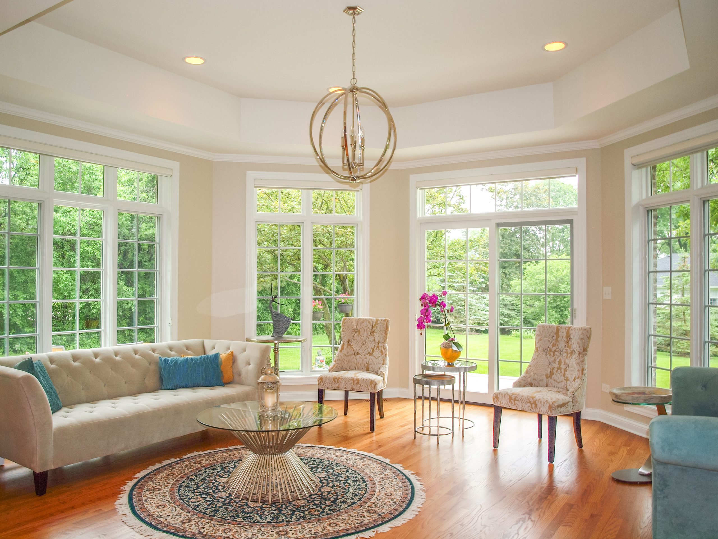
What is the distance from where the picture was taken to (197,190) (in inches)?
233

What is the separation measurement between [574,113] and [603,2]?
4.24 ft

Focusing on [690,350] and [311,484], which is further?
[690,350]

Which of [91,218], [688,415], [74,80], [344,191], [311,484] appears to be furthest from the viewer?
[344,191]

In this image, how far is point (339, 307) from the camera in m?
6.29

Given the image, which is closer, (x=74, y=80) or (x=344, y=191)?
(x=74, y=80)

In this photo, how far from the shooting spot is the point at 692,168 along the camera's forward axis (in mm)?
4449

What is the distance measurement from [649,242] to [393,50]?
2838 mm

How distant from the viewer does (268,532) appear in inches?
112

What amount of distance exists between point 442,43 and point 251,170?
2.73 meters

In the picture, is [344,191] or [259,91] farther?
[344,191]

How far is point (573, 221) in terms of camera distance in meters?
5.55

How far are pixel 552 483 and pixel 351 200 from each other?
3806 millimetres

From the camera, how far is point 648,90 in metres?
4.02

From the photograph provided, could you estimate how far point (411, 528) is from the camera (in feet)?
9.63

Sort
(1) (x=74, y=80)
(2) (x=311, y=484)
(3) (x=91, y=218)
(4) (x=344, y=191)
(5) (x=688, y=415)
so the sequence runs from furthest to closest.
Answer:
(4) (x=344, y=191)
(3) (x=91, y=218)
(1) (x=74, y=80)
(2) (x=311, y=484)
(5) (x=688, y=415)

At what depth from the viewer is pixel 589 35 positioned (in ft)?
13.3

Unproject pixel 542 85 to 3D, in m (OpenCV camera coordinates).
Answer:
(1.69, -1.69, 5.12)

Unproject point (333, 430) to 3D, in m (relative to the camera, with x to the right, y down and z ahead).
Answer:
(-0.22, 1.42, 4.89)

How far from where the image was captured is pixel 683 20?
2.98m

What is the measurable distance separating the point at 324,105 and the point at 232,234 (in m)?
1.71

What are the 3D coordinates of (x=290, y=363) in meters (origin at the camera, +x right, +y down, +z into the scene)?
(-0.77, 1.05, 6.23)

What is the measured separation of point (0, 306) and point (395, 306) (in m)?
3.83
